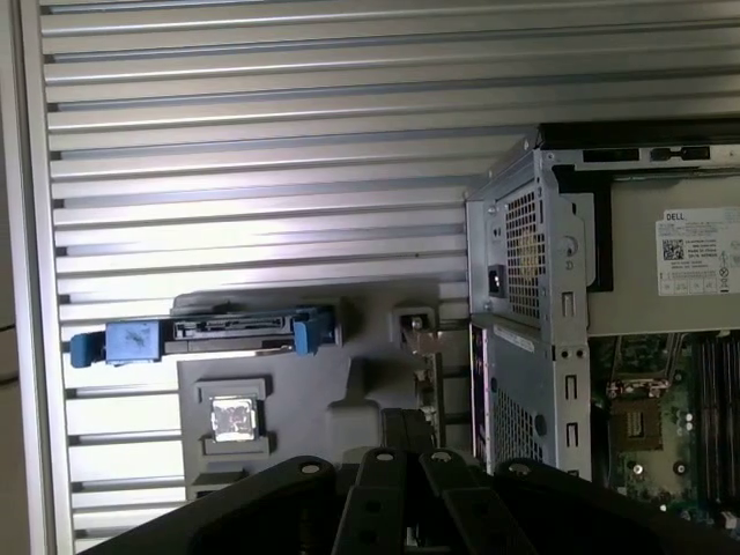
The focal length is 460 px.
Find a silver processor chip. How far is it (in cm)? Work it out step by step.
Position in the image: (232, 413)
Edges: (211, 419), (256, 419)
Apparent span = 256 - 211 = 45 px
Physical span ≈ 3.6 cm
Depth = focal length × physical span / apparent span = 460 × 3.6 / 45 = 36.8 cm
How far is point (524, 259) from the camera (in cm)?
28.1
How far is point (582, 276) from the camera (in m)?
0.21
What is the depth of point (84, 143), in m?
0.38
